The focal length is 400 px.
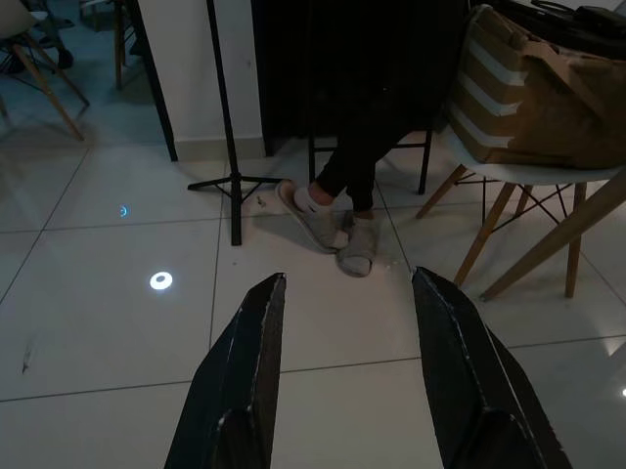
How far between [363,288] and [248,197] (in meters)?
0.49

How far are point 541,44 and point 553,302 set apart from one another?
0.70m

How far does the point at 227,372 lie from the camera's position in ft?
0.23

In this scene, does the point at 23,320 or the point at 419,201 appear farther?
the point at 419,201

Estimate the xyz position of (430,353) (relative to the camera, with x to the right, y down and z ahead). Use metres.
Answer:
(0.025, 0.027, 0.090)

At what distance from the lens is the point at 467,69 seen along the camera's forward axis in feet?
2.73

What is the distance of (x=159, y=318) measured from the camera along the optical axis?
0.96 metres

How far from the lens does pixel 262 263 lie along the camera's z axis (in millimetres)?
1103

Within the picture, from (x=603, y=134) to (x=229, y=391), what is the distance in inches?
37.09

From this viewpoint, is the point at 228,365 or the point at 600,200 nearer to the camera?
the point at 228,365

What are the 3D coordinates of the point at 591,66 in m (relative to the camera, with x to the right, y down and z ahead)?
(0.480, -0.289, 0.717)

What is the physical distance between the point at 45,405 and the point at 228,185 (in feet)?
2.50

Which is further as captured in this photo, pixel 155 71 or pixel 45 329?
pixel 155 71

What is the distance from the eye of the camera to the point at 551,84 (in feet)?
2.35

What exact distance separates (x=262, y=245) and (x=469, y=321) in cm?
108.8

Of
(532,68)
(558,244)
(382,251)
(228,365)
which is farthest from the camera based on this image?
(382,251)

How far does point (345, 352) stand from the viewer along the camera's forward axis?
3.019 feet

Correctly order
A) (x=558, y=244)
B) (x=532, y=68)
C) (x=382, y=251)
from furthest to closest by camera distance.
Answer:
1. (x=382, y=251)
2. (x=558, y=244)
3. (x=532, y=68)

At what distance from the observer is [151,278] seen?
1043 millimetres

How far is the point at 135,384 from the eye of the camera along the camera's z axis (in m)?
0.84

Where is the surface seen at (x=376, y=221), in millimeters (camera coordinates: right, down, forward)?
(163, -27, 1156)

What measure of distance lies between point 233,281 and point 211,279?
0.06 meters

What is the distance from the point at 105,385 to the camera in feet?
2.76
